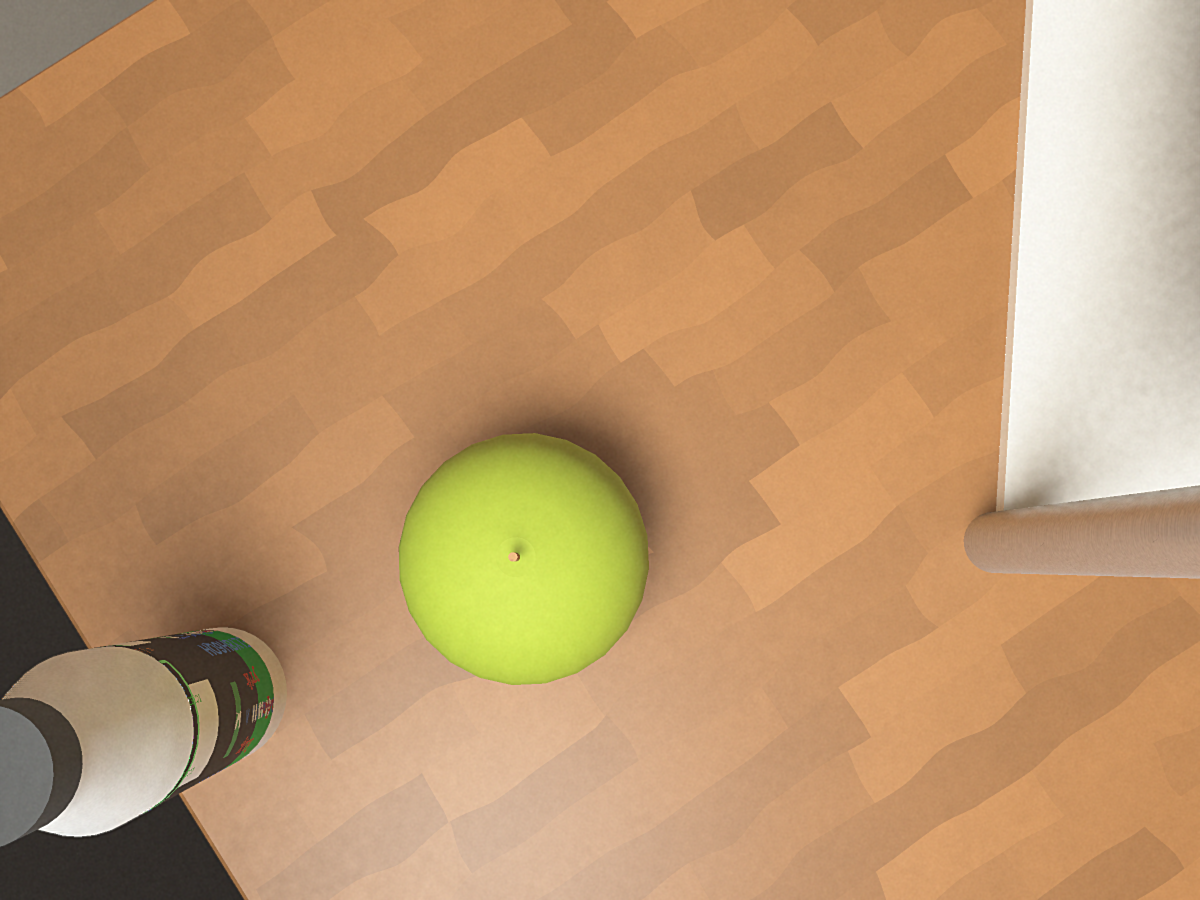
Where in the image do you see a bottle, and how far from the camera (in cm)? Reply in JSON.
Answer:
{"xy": [131, 727], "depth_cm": 26.0}

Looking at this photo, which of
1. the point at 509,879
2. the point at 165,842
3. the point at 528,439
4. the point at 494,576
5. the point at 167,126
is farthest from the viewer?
the point at 165,842

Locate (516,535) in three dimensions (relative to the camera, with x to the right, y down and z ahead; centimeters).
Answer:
(-2.4, 2.4, 30.5)

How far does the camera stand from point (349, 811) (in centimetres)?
36.7

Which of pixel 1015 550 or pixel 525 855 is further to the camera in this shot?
pixel 525 855

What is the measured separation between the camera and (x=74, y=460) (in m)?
0.380

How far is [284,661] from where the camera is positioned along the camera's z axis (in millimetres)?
372

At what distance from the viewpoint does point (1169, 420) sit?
0.373m

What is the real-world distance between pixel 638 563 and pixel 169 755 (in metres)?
0.137

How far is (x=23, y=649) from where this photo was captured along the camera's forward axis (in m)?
0.640

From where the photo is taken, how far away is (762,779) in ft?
1.207

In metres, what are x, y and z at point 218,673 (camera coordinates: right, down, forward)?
(-0.112, 0.065, 0.316)

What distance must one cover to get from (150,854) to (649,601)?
0.419 m

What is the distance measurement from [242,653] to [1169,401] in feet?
1.061

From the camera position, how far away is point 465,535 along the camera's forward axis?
30.7 centimetres

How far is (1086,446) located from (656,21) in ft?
0.707

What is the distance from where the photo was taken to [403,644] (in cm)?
37.3

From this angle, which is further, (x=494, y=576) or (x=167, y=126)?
(x=167, y=126)
